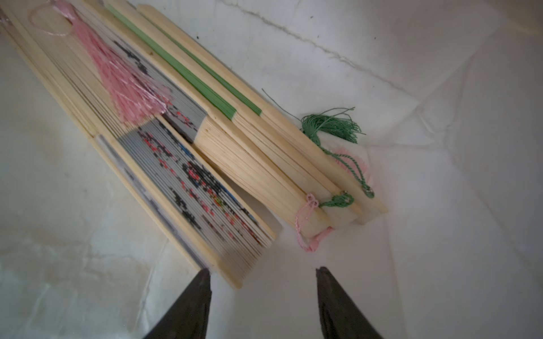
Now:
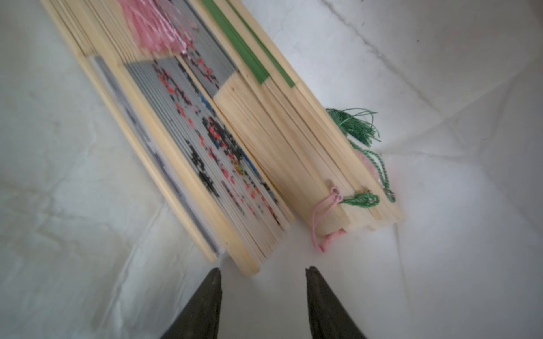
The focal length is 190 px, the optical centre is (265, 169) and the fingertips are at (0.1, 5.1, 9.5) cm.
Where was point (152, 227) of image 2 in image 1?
[163, 251]
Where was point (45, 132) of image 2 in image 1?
[78, 199]
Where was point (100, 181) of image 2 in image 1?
[120, 225]
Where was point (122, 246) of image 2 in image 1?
[142, 270]
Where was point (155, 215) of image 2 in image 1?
[165, 242]
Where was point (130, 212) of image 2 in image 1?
[145, 243]
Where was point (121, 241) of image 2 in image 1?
[141, 266]
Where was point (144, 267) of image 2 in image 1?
[161, 283]
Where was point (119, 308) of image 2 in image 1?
[145, 315]
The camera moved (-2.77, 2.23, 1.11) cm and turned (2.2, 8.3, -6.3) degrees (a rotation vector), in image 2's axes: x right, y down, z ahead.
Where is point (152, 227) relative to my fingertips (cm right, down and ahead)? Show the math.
Match in image 1: (163, 251)
Lens distortion: small
With the camera's turn undone = (163, 251) rotated by (-2.2, -8.3, 6.3) degrees = (112, 254)
Disparity in x = 112 − 152 = -40 px
Pixels from centre = 112 − 265 = -153 px
Depth = (focal length × move right − pixels from centre × move ahead) / disparity = (190 × (-2.77) − (-153) × 1.11) / (-40) = (-526.3 − (-169.83)) / (-40) = -356.47 / (-40) = 8.9 cm
Right of the camera ≈ -5.3 cm
Down from the camera ≈ 2.5 cm
From the fingertips = (right, down, depth) − fingertips = (-5.3, 2.5, 8.9) − (0.1, 5.1, 9.5) = (-5.4, -2.6, -0.6) cm
Is that point where the fingertips would close? no
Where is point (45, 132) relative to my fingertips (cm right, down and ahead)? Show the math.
Match in image 1: (78, 199)
Lens distortion: small, but non-square pixels can throw off triangulation
Estimated depth ≈ 8.2 cm
Right of the camera = (x − centre x) × depth / focal length = (45 − 265) × 8.2 / 190 = -9.5 cm
Down from the camera = (y − centre y) × depth / focal length = (132 − 169) × 8.2 / 190 = -1.6 cm
From the fingertips = (right, down, depth) − fingertips = (-9.5, -1.6, 8.2) − (0.1, 5.1, 9.5) = (-9.6, -6.7, -1.3) cm
Is that point where the fingertips would close? no
